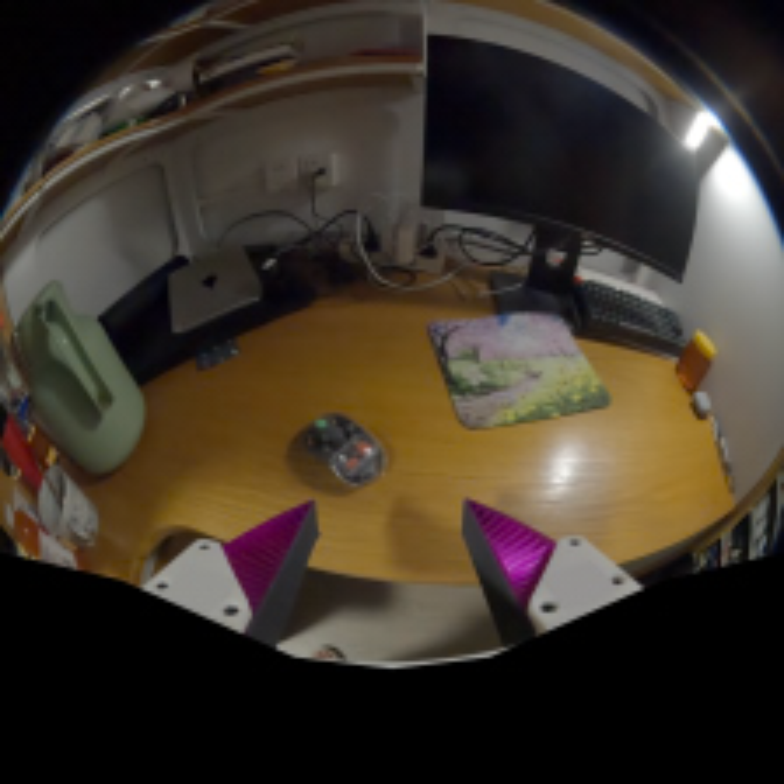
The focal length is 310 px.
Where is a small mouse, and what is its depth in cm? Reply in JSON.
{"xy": [358, 460], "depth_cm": 30.7}
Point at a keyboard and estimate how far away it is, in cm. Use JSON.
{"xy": [610, 313], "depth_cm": 46.6}
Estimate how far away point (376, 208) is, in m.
0.587
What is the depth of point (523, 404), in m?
0.386
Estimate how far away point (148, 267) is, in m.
0.582
